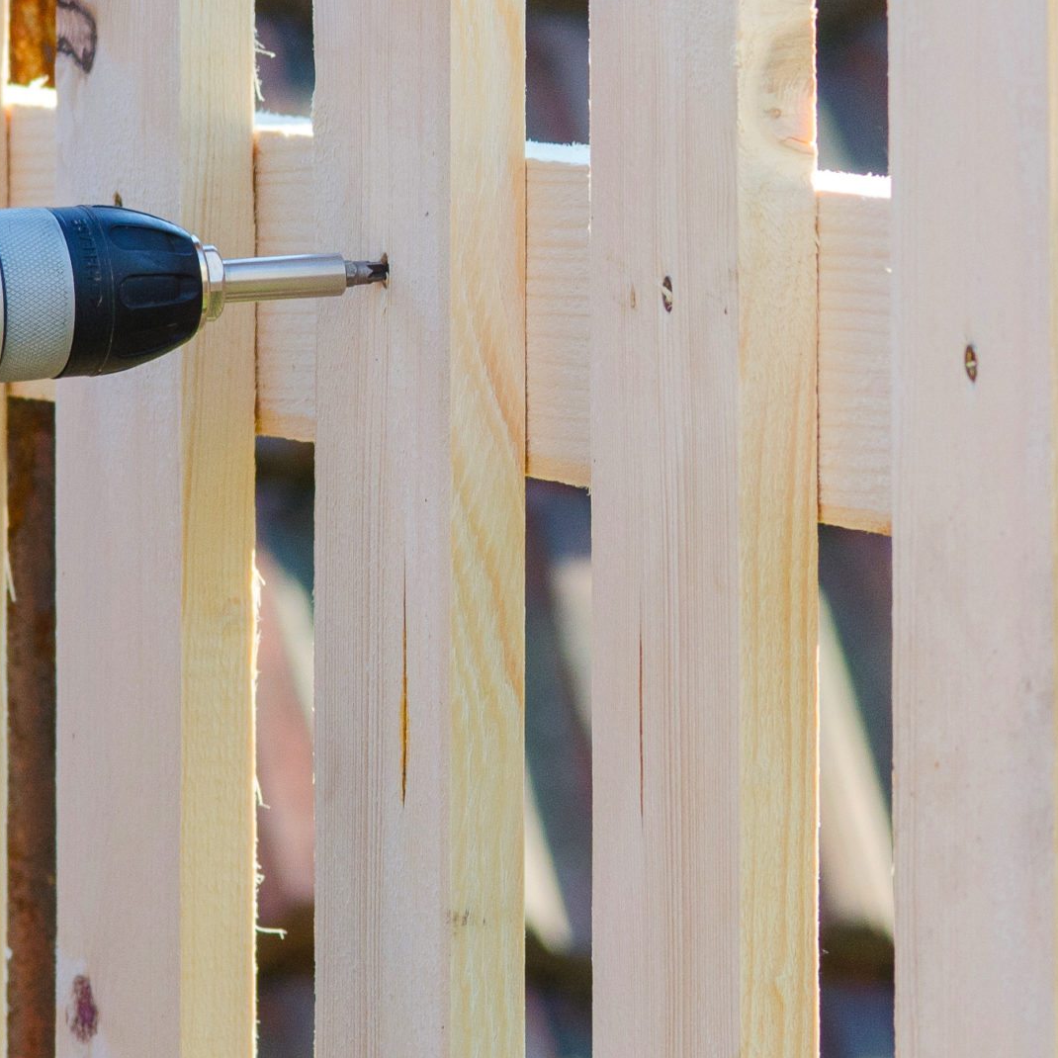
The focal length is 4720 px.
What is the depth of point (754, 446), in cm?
115.1
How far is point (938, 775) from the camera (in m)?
1.12
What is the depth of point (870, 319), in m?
1.14
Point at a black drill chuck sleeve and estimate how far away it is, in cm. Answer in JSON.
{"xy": [129, 287], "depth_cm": 123.2}
